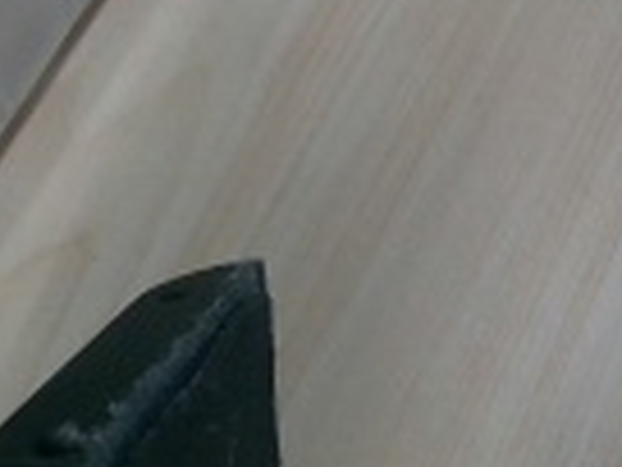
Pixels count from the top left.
Between the surface at (395, 276) and the surface at (48, 112), which is further from where the shot was taken? -> The surface at (48, 112).
how far between the surface at (537, 148) and the surface at (48, 112) -> 3.7 inches.
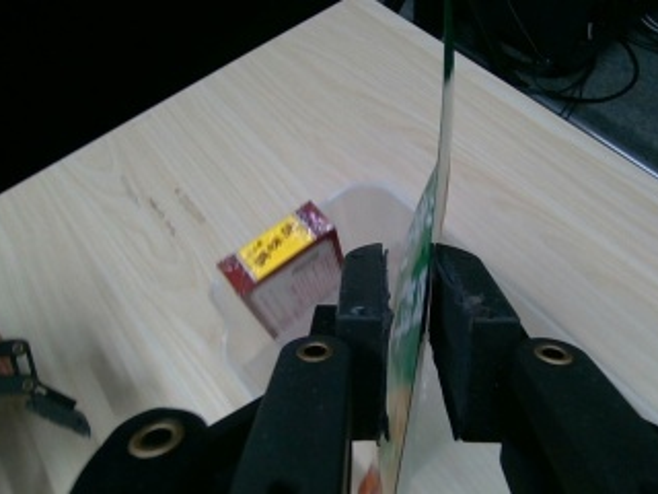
Between the surface at (225, 361) and the surface at (149, 173), which is further from where the shot was taken? -> The surface at (149, 173).
how far between the surface at (149, 173) and the surface at (642, 27) -> 66.0 inches.
